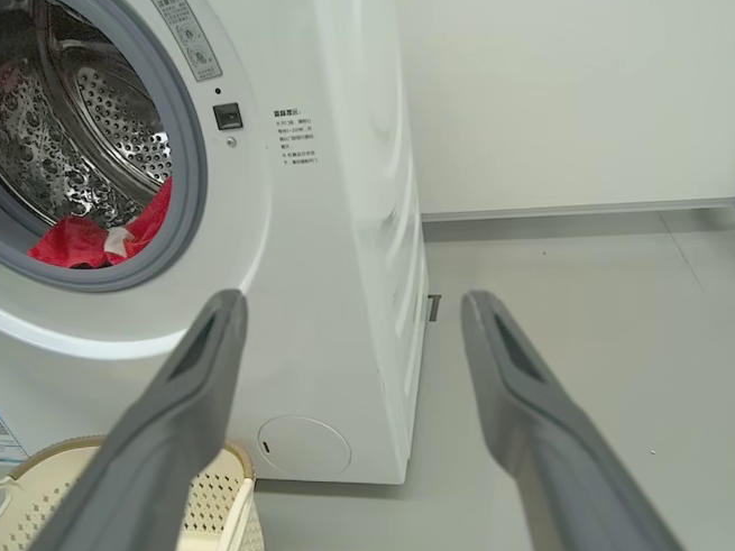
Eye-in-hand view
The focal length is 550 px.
**Point (575, 314) is how far from the camera?**
About 92.3 cm from the camera.

**Point (80, 382) is how far from the camera?**
About 61.3 cm from the camera.

**Point (245, 547) is how far from the camera?**
About 48.6 cm from the camera.

**Point (589, 394) is how far from the camera?**
About 76.0 cm from the camera.

**Point (148, 431) is how far from the camera?**
About 7.6 cm from the camera.

**Point (211, 103) is how far from the camera?**
About 45.0 cm from the camera.

**Depth estimate for point (288, 447), please.**
About 62.1 cm.

**Estimate the distance that separates point (575, 314) and point (288, 447).**
My estimate is 54.3 cm.

